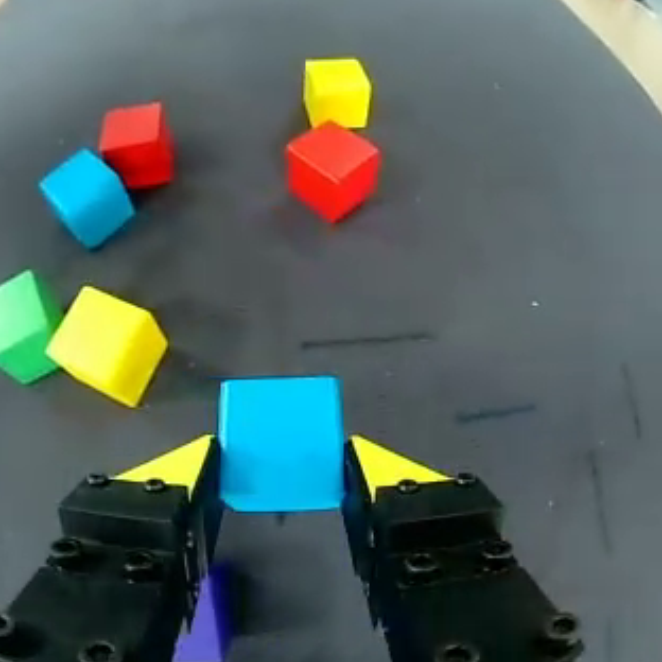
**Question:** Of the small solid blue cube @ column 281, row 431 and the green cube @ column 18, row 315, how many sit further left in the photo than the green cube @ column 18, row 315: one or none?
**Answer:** none

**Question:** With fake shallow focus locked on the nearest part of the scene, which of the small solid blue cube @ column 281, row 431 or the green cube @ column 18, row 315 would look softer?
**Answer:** the green cube

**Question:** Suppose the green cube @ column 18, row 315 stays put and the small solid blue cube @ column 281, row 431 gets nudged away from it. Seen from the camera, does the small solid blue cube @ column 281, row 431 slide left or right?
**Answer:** right

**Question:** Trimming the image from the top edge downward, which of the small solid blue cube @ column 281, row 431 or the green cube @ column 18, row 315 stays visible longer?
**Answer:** the small solid blue cube

